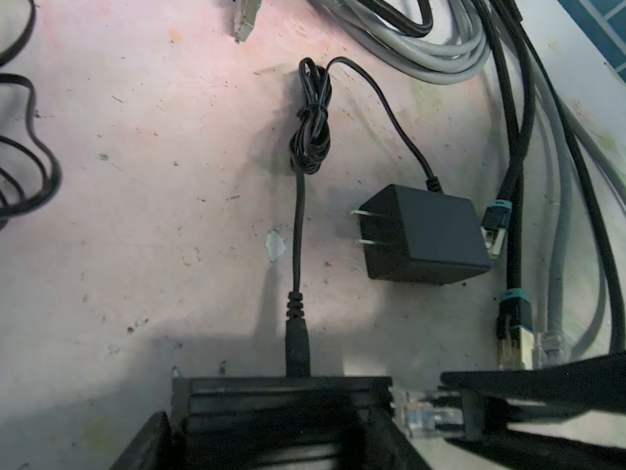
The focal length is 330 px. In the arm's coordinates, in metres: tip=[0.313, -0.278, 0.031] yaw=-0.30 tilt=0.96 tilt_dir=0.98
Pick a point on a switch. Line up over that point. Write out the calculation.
Switch: pixel (281, 397)
Where the gripper would land: (262, 425)
Offset right in the image: about 0.003 m
Offset up in the image: about 0.006 m
Image right, in the arm's axes = (cos(yaw), sin(yaw)) = (cos(-0.30), sin(-0.30)) = (0.955, -0.296)
Image up, in the arm's axes = (-sin(yaw), cos(yaw)) = (0.296, 0.955)
Move = offset right * image right + offset up * image up = 0.003 * (0.955, -0.296) + 0.006 * (0.296, 0.955) = (0.005, 0.005) m
New position = tip + move = (0.313, -0.278) + (0.005, 0.005) = (0.318, -0.273) m
Distance to move = sqrt(0.005^2 + 0.005^2) = 0.007 m
Lined up before moving (within 0.02 m)? 0.007 < 0.02, so yes
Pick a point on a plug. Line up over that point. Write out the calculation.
Plug: pixel (417, 414)
Where the gripper would land: (262, 425)
Offset right in the image: about 0.041 m
Offset up in the image: about 0.002 m
Image right, in the arm's axes = (cos(yaw), sin(yaw)) = (cos(-0.30), sin(-0.30)) = (0.955, -0.296)
Image up, in the arm's axes = (-sin(yaw), cos(yaw)) = (0.296, 0.955)
Move = offset right * image right + offset up * image up = 0.041 * (0.955, -0.296) + 0.002 * (0.296, 0.955) = (0.040, -0.010) m
New position = tip + move = (0.313, -0.278) + (0.040, -0.010) = (0.353, -0.288) m
Distance to move = sqrt(0.040^2 + (-0.010)^2) = 0.041 m
Lined up before moving (within 0.02 m)? 0.041 >= 0.02, so no
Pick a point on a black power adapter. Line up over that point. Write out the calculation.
Black power adapter: pixel (426, 237)
Where the gripper would land: (262, 425)
Offset right in the image: about 0.071 m
Offset up in the image: about 0.062 m
Image right, in the arm's axes = (cos(yaw), sin(yaw)) = (cos(-0.30), sin(-0.30)) = (0.955, -0.296)
Image up, in the arm's axes = (-sin(yaw), cos(yaw)) = (0.296, 0.955)
Move = offset right * image right + offset up * image up = 0.071 * (0.955, -0.296) + 0.062 * (0.296, 0.955) = (0.086, 0.038) m
New position = tip + move = (0.313, -0.278) + (0.086, 0.038) = (0.399, -0.240) m
Distance to move = sqrt(0.086^2 + 0.038^2) = 0.094 m
Lined up before moving (within 0.02 m)? 0.094 >= 0.02, so no
